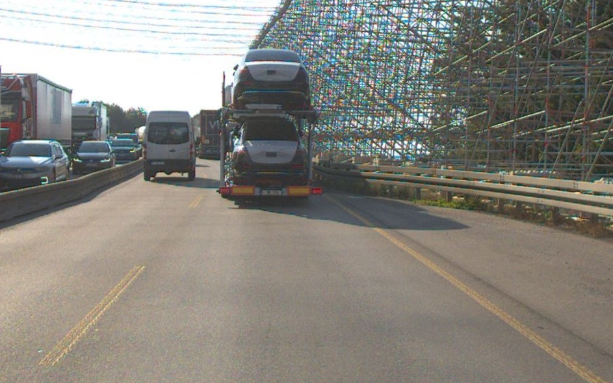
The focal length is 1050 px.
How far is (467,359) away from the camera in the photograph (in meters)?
7.59

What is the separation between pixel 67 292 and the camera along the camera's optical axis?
10.7 m

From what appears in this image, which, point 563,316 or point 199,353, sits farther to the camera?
point 563,316

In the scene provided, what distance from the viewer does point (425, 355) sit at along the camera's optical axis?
25.4 feet

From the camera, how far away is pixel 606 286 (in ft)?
38.1

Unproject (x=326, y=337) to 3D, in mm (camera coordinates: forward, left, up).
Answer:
(8384, -152, -1103)

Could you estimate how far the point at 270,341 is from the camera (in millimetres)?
8258

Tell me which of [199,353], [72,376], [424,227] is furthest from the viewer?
[424,227]

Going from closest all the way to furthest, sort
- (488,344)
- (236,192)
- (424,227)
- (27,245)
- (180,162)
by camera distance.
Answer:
(488,344) → (27,245) → (424,227) → (236,192) → (180,162)

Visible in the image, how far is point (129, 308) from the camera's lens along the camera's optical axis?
9666 mm

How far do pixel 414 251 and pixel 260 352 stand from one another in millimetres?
7615

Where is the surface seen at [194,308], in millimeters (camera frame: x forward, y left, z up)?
(9747, 1034, -1030)

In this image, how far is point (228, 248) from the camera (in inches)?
611

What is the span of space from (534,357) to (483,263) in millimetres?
5925

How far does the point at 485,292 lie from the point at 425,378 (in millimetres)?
4186

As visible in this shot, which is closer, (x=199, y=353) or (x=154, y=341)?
(x=199, y=353)

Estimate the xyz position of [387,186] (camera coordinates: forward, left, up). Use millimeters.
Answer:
(32256, -2472, 137)

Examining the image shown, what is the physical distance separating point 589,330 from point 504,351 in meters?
1.31

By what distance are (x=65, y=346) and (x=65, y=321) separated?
3.70 ft

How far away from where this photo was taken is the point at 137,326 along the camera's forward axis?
8701mm

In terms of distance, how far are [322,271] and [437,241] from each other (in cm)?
435

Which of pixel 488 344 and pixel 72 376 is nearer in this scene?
pixel 72 376

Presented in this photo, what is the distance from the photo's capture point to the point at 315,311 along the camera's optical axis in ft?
32.0
